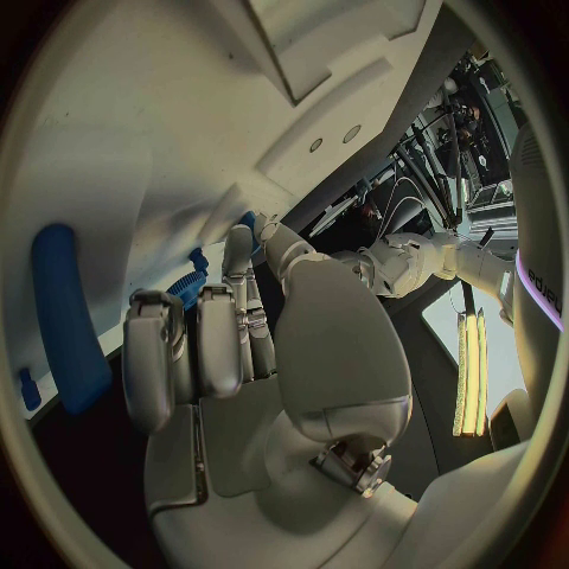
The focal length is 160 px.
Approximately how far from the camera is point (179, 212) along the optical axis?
8.1 cm

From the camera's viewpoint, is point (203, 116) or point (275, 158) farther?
point (275, 158)

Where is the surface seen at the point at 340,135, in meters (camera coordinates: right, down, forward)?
(0.053, -0.104, 0.110)

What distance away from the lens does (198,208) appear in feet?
0.30

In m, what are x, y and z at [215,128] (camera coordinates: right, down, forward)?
(-0.029, -0.055, 0.054)

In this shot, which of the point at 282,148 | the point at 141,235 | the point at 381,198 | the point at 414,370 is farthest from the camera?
the point at 414,370

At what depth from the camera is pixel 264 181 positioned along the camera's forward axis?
123 millimetres

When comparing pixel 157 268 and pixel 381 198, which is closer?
pixel 157 268

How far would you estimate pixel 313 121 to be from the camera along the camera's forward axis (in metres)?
0.08

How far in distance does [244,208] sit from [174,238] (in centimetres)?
5.7

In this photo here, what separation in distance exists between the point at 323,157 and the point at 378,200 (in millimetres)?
1373

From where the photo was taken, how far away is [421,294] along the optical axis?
207.4cm

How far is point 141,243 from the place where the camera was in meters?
0.07

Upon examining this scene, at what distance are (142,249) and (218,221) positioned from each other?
0.06 meters

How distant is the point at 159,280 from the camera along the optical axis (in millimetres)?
118

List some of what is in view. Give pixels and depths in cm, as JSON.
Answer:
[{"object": "gear", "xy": [189, 285], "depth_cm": 15.7}]

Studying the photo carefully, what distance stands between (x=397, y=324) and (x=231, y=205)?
9.225 ft

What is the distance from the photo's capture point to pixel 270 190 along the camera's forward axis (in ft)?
0.46
